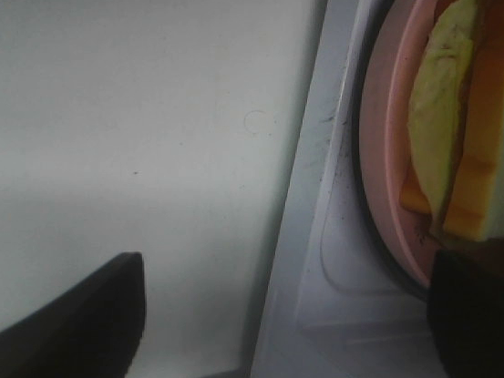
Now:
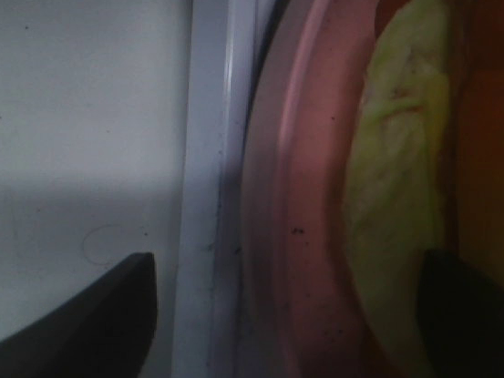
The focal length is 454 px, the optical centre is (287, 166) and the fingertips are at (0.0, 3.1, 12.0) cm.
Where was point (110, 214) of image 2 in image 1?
[260, 103]
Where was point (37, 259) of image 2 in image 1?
[222, 119]
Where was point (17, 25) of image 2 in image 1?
out of view
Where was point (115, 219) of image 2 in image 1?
[262, 107]
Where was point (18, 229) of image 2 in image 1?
[216, 98]
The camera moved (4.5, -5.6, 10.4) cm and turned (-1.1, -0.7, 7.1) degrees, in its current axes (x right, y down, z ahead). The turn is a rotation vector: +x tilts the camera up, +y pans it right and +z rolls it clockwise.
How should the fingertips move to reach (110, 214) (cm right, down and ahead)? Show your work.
Match in image 1: (260, 103)
Lens distortion: small
Corrected for the turn = (260, 103) rotated by (1.1, 0.7, -7.1) degrees = (257, 98)
Parallax in x = 257 - 110 = 147 px
Pixels from centre = 257 - 287 = -30 px
Depth = (focal length * move right - pixels from centre * move ahead) / parallax = (454 * 4.5 - (-30) * 10.4) / 147 = (2043 - (-312)) / 147 = 2355 / 147 = 16.0 cm
Right of the camera = (x - centre x) * depth / focal length = (110 - 287) * 16.0 / 454 = -6.2 cm
Down from the camera = (y - centre y) * depth / focal length = (214 - 166) * 16.0 / 454 = 1.7 cm
From the fingertips = (right, down, depth) - fingertips = (-6.2, 1.7, 16.0) - (0.0, 3.1, 12.0) = (-6.2, -1.4, 4.0) cm
Between the fingers? no
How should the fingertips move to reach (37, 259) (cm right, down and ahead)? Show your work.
Match in image 1: (222, 119)
Lens distortion: small
Corrected for the turn = (222, 119) rotated by (1.1, 0.7, -7.1) degrees = (222, 118)
Parallax in x = 222 - 37 = 185 px
Pixels from centre = 222 - 287 = -65 px
Depth = (focal length * move right - pixels from centre * move ahead) / parallax = (454 * 4.5 - (-65) * 10.4) / 185 = (2043 - (-676)) / 185 = 2719 / 185 = 14.7 cm
Right of the camera = (x - centre x) * depth / focal length = (37 - 287) * 14.7 / 454 = -8.1 cm
Down from the camera = (y - centre y) * depth / focal length = (259 - 166) * 14.7 / 454 = 3.0 cm
From the fingertips = (right, down, depth) - fingertips = (-8.1, 3.0, 14.7) - (0.0, 3.1, 12.0) = (-8.1, -0.1, 2.7) cm
Between the fingers? no
